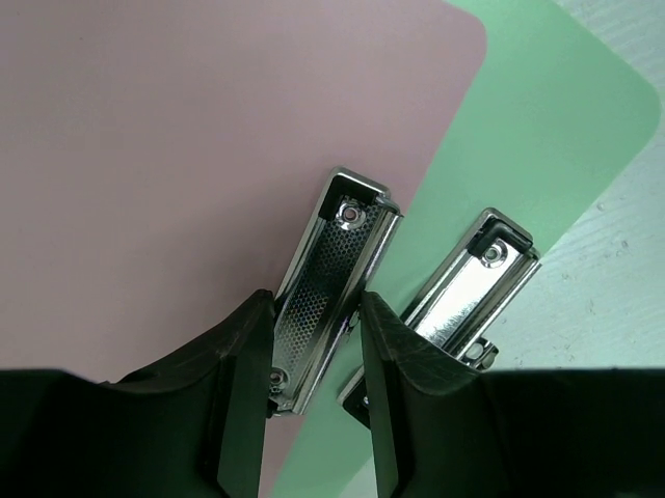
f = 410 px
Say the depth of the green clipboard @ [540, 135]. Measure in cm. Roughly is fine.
~14 centimeters
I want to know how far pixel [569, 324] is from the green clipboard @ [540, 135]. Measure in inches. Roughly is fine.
~3 inches
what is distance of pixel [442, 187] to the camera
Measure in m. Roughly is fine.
~0.14 meters
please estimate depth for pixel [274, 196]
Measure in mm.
~144 millimeters
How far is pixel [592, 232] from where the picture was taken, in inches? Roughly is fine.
~6 inches
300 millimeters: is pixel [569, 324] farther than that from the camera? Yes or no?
no
